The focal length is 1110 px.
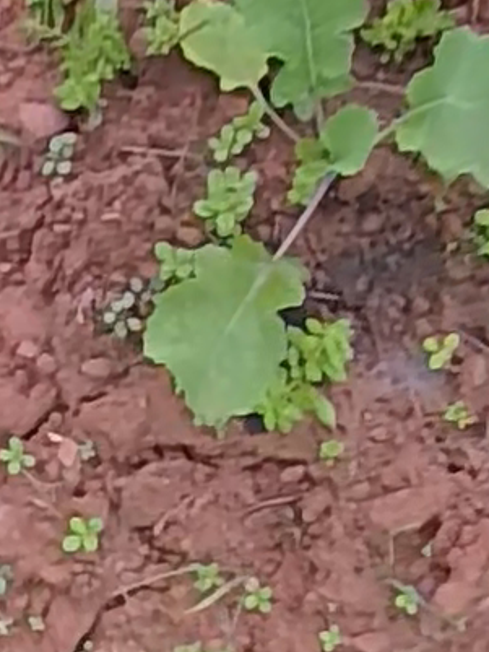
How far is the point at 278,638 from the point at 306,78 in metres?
0.26

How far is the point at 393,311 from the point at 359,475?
8.3 cm

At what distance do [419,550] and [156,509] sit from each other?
0.13 metres

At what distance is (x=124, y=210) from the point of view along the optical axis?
0.54 metres

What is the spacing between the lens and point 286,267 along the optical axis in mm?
531

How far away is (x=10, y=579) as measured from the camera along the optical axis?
54.9cm

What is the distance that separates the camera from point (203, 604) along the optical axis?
53.7 cm

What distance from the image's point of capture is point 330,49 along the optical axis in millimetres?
496

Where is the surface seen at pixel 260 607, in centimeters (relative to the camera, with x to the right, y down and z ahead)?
(0.9, 13.8, 54.0)

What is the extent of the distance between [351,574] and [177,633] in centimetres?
9.7

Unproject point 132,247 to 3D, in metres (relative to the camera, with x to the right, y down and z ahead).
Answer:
(-0.054, -0.037, 0.544)

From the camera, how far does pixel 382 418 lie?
53.8 cm

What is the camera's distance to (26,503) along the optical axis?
556 millimetres

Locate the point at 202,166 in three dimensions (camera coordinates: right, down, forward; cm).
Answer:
(-2.1, -7.6, 55.5)

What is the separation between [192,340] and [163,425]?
55 millimetres

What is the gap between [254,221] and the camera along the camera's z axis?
1.823ft

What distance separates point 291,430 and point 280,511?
4.7cm

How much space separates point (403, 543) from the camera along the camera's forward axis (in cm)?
49.9
